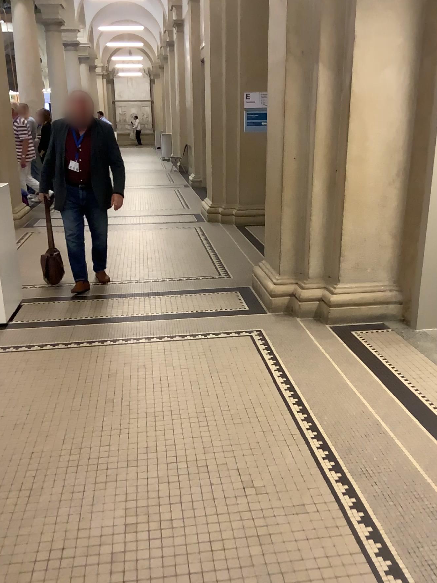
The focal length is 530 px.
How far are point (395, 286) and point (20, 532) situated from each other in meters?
2.99

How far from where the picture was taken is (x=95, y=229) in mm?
4716

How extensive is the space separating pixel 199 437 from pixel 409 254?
216 cm

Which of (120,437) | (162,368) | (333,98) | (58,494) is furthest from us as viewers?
(333,98)

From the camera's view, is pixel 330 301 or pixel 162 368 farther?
pixel 330 301

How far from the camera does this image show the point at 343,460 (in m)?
2.35

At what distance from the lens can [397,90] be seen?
3530mm

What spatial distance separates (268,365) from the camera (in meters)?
3.29

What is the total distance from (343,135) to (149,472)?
2645mm

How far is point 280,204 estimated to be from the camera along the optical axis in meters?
4.21

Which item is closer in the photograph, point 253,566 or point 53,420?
point 253,566

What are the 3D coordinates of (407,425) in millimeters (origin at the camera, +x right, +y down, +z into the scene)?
(932, 661, 2616)

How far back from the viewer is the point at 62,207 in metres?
4.70

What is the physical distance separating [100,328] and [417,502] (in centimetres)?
250

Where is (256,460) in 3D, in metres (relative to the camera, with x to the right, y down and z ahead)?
(0.17, 0.76, 2.37)

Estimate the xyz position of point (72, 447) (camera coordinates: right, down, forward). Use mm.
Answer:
(-680, 730, 2469)

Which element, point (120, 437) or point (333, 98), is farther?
point (333, 98)

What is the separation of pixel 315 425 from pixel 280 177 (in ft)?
7.21

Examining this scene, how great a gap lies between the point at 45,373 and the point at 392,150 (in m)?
2.73

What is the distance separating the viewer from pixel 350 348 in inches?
140

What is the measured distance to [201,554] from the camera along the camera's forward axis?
6.10ft

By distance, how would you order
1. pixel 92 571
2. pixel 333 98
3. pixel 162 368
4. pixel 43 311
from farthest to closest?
pixel 43 311
pixel 333 98
pixel 162 368
pixel 92 571

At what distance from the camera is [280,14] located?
3700mm
